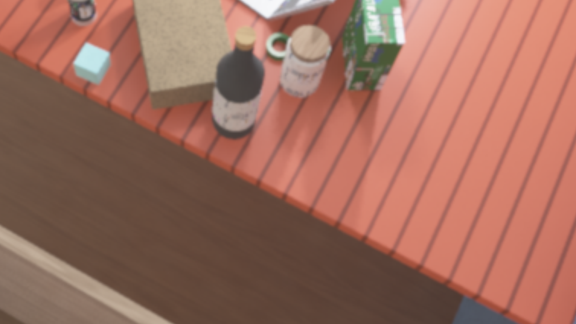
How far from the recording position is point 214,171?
7.767 feet

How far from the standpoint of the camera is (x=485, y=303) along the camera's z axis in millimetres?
1425

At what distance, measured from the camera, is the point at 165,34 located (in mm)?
1430

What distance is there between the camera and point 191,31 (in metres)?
1.44

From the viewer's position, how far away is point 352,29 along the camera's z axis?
4.773 feet
